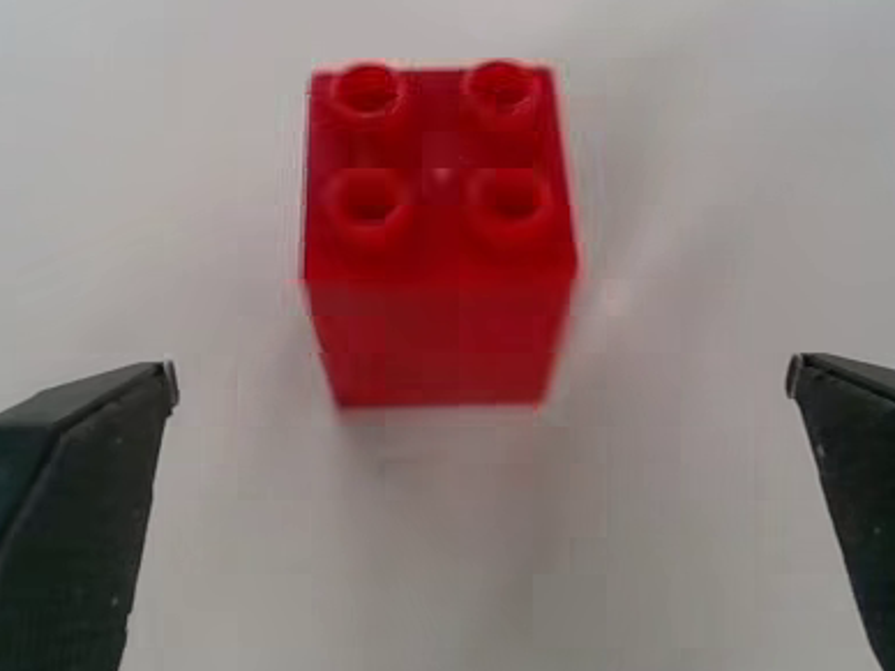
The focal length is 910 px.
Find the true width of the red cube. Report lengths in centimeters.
Around 3.3 cm.
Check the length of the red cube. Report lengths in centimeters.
Around 4.9 cm.
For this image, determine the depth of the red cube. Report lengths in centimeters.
Around 11.2 cm.
